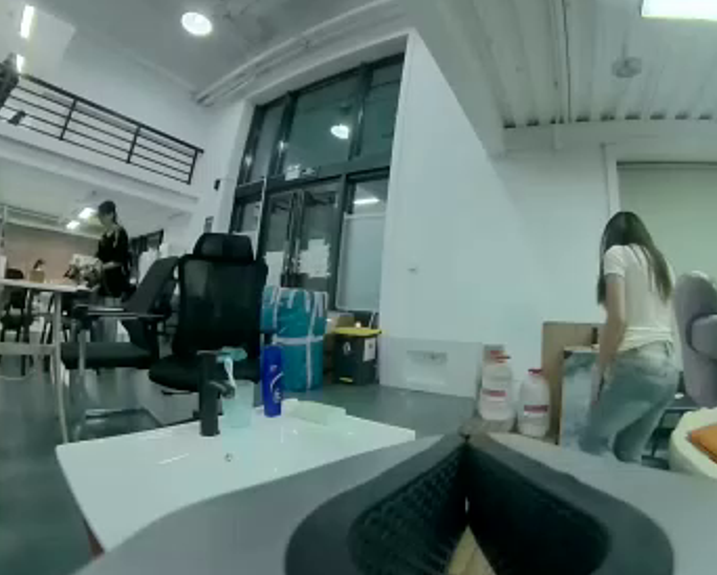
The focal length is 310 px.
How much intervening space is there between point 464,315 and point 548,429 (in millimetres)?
1205

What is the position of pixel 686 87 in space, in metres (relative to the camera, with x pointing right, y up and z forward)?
(2.257, 1.534, 1.245)

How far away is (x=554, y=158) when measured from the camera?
2.306 m

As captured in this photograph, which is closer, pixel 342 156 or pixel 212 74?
pixel 342 156

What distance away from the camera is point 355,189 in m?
4.014

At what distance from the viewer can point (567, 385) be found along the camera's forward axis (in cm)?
171.7

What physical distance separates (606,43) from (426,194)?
205.4 cm

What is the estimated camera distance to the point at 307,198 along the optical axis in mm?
4376

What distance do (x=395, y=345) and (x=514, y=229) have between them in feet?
5.061

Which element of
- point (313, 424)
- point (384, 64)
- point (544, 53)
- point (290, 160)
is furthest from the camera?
point (290, 160)

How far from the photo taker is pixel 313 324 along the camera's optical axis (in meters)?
2.762

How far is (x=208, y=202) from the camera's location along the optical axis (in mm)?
5257

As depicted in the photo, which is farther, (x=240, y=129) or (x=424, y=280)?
(x=240, y=129)

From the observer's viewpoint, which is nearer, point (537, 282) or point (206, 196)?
point (537, 282)

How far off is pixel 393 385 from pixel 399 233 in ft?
4.896

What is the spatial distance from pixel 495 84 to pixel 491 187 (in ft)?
3.054

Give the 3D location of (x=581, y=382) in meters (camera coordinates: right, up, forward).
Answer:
(1.404, -0.650, 1.661)

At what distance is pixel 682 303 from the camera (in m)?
0.127

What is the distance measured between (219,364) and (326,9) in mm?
5080

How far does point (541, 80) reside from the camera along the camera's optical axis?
181.7 centimetres

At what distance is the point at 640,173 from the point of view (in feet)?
6.253

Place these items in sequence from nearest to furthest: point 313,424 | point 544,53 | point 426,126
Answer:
point 313,424
point 544,53
point 426,126

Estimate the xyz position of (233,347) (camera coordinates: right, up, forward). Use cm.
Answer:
(-68.1, -31.8, 175.4)
